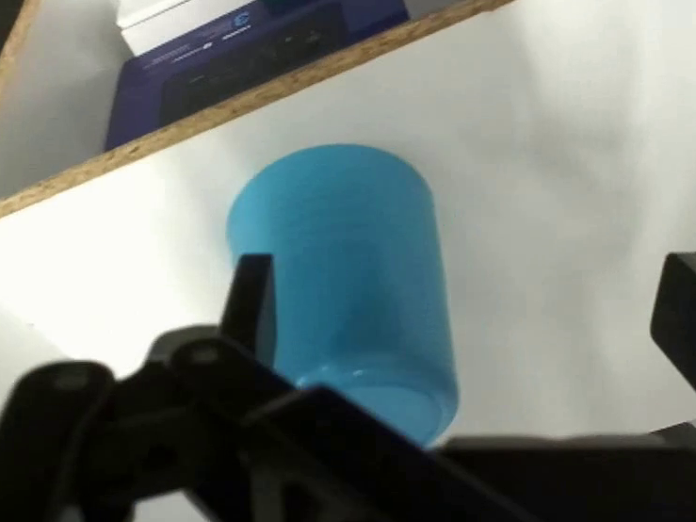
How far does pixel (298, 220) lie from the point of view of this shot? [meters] Its depth is about 0.23 m.
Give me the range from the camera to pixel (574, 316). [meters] 0.32 m, roughly.
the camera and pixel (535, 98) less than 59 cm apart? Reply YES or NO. YES
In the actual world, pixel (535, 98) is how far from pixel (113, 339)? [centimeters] They're about 19 cm apart.
